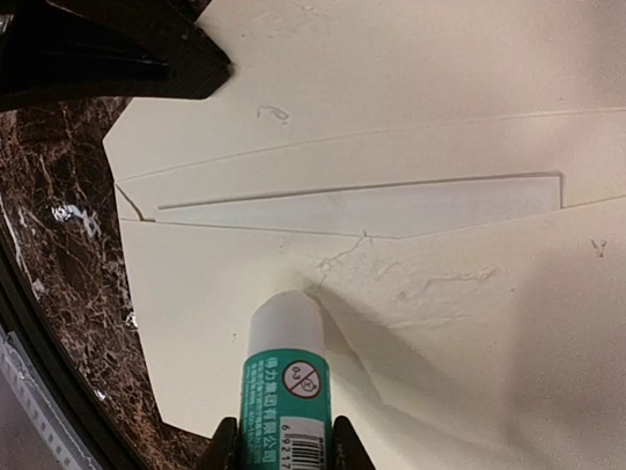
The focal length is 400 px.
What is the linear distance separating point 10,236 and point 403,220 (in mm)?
232

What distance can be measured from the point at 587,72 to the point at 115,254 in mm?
176

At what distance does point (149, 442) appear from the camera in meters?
0.17

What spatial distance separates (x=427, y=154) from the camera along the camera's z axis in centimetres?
9.7

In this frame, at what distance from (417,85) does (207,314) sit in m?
0.10

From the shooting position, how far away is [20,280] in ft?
0.66

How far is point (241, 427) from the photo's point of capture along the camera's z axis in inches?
3.32

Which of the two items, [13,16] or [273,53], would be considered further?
[273,53]

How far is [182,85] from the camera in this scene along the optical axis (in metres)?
0.10

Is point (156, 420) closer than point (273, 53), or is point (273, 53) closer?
point (273, 53)

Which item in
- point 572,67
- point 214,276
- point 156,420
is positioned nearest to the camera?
point 572,67

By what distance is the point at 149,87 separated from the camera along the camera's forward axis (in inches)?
3.86

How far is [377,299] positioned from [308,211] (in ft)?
0.10

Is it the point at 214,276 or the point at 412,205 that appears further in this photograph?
the point at 214,276

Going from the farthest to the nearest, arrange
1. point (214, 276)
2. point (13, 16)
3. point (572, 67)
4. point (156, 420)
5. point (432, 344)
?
point (156, 420) → point (214, 276) → point (432, 344) → point (572, 67) → point (13, 16)

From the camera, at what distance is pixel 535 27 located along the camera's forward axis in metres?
0.08

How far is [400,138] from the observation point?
9.9 centimetres

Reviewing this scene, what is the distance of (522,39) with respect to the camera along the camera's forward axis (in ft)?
0.27

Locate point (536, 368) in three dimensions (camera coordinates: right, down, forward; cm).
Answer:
(6.2, 3.6, 9.3)

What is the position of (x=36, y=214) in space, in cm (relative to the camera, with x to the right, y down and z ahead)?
(-15.0, -1.1, 17.9)

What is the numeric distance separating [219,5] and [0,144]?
183 mm

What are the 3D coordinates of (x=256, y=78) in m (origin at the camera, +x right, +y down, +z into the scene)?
(-0.017, -0.047, 0.112)

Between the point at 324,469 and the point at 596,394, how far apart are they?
0.258 feet
